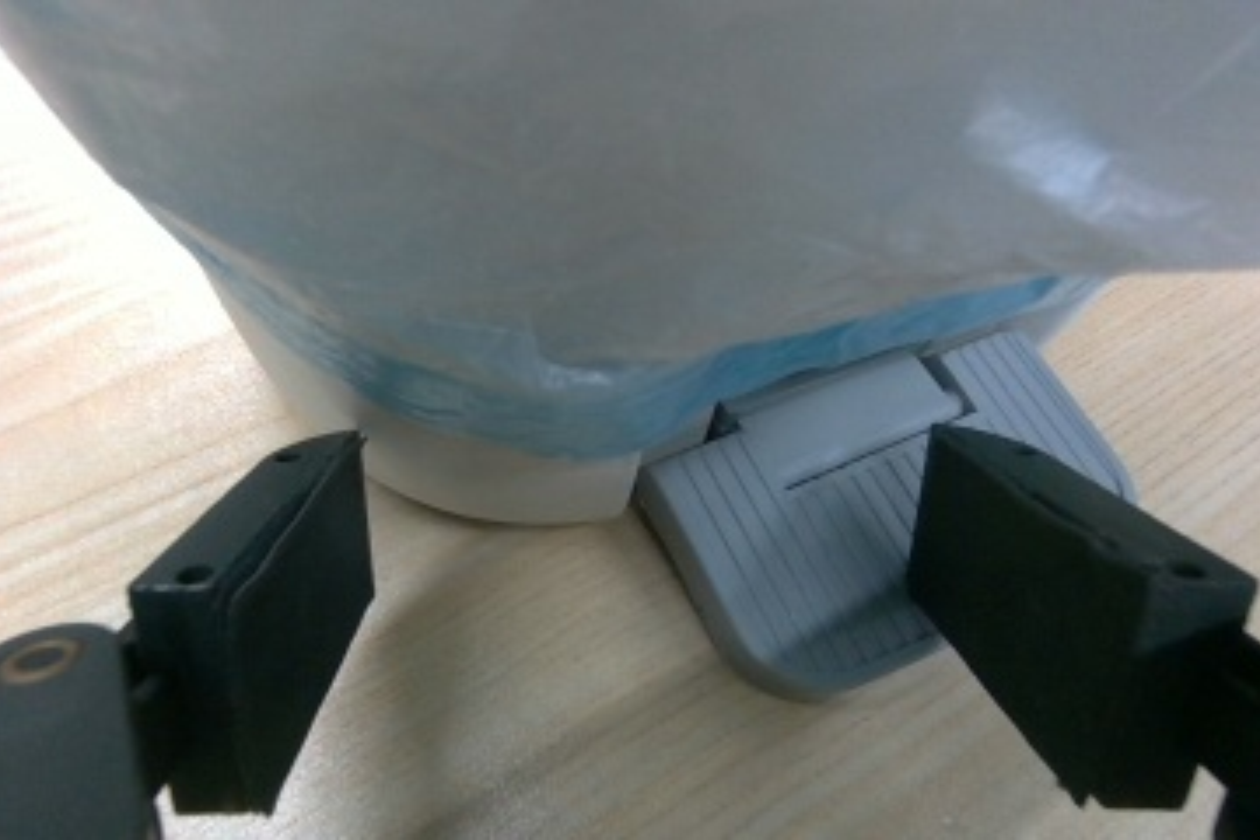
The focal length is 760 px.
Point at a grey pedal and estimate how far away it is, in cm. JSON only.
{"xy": [778, 505], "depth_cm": 11.0}
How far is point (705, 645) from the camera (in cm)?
11.2
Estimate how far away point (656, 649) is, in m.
0.11
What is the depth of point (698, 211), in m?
0.05
